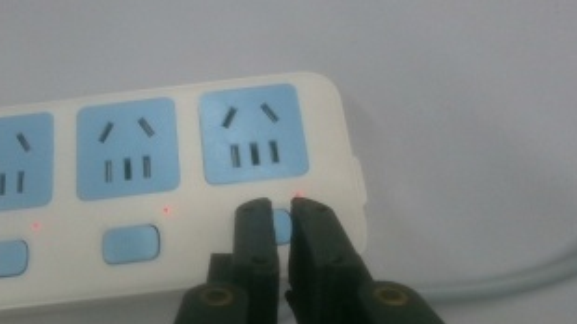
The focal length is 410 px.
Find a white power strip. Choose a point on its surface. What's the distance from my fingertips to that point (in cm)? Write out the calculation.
Where the fingertips would meet: at (277, 228), depth ~ 11.2 cm
White power strip: at (38, 205), depth ~ 13.1 cm
Forward = object depth - fingertip depth = 13.1 - 11.2 = 1.9 cm
Right of the fingertips ~ -7.6 cm
Down from the fingertips ~ -0.6 cm
Total distance = sqrt(forward**2 + right**2 + down**2) = sqrt(1.9**2 + (-7.6)**2 + (-0.6)**2) = 7.9 cm
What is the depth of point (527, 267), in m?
0.151
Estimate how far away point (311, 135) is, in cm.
13.6
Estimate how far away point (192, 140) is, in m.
0.135
